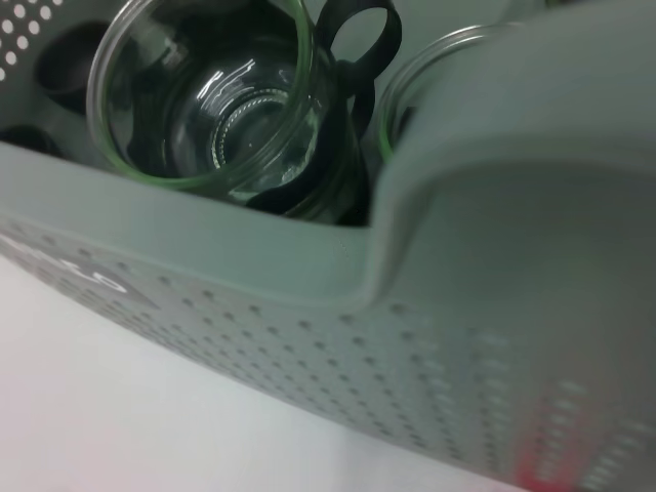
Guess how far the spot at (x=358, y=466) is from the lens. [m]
0.207 metres

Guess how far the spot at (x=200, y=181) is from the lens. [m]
0.176 metres

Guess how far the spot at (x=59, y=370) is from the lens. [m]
0.253 metres

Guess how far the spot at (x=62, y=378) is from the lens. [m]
0.252 metres

